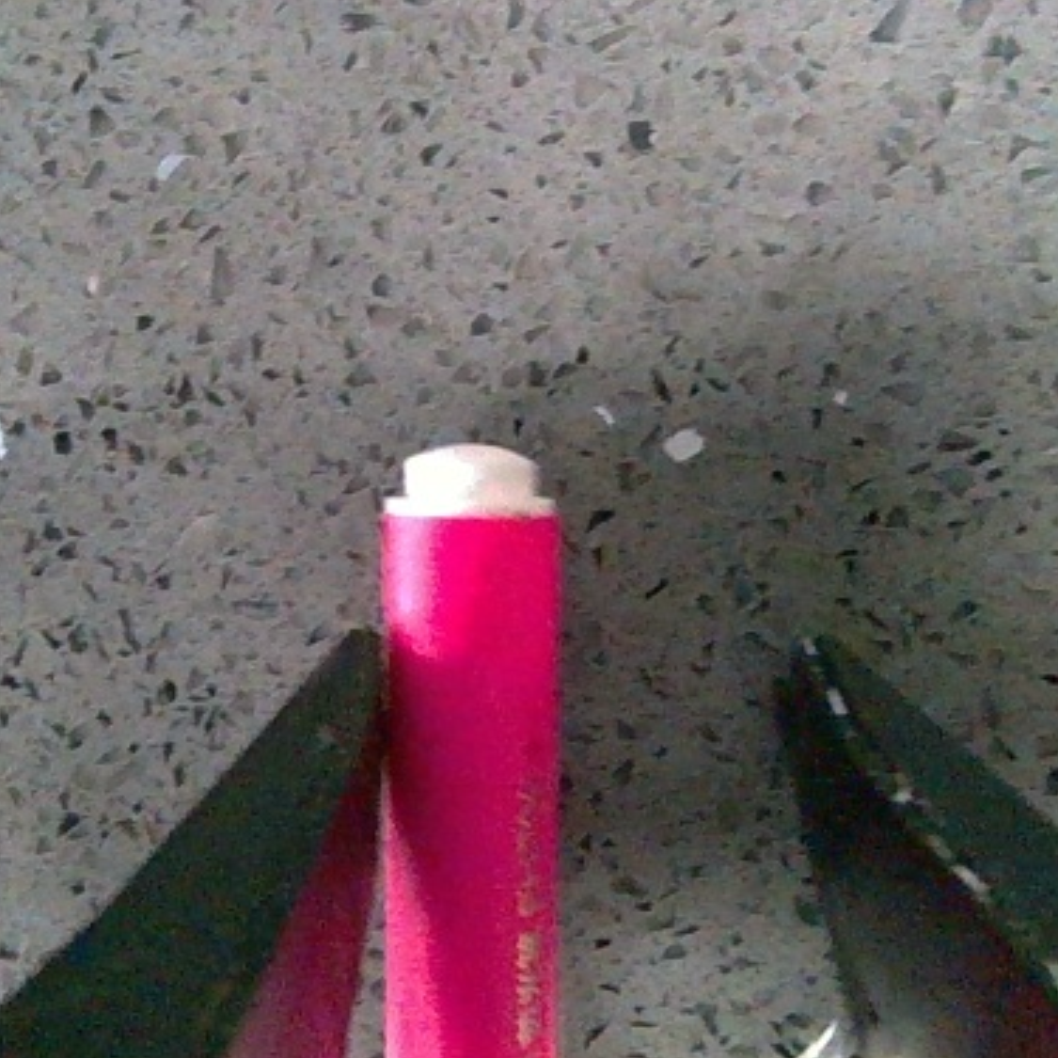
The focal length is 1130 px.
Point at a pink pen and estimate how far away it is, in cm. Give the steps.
Location: (469, 593)
Opposite edges: (387, 763), (557, 763)
Span in pixels = 557 − 387 = 170 px
Actual span ≈ 1.4 cm
Depth = focal length × actual span / span in pixels = 1130 × 1.4 / 170 = 9.3 cm
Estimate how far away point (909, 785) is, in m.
0.081
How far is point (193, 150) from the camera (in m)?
0.114
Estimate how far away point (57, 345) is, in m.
0.116
